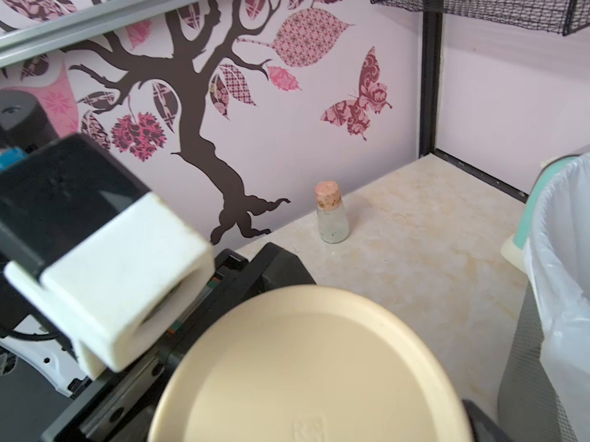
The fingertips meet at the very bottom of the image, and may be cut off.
Where is the lid at (x=310, y=411) relative to my fingertips, in my own frame? No need to be exact. Write numbers in words.
Answer: Left zero centimetres; up two centimetres; back one centimetre
